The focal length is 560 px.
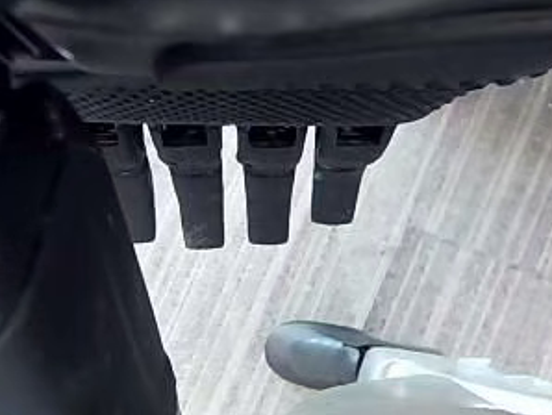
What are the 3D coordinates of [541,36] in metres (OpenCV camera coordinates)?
(0.031, -0.020, 0.066)

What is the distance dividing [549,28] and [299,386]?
1.884ft

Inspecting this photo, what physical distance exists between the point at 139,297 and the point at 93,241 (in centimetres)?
1.3

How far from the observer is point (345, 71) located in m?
0.071

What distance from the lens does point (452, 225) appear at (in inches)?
23.72

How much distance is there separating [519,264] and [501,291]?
0.035m

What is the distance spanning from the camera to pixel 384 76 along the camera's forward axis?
0.074 meters

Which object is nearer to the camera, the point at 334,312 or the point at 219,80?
the point at 219,80

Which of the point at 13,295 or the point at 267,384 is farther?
the point at 267,384

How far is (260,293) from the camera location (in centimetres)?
60.6

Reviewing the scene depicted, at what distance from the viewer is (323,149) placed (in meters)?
0.141

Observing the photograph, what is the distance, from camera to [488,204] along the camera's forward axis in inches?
23.69

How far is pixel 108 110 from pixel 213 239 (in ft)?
0.306

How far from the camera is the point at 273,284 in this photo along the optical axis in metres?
0.606

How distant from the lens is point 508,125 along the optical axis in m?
0.603

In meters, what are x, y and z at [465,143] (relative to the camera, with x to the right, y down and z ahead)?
(0.202, -0.069, 0.603)

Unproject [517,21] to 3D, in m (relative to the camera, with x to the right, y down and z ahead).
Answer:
(0.027, -0.021, 0.063)

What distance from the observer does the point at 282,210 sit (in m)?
0.162
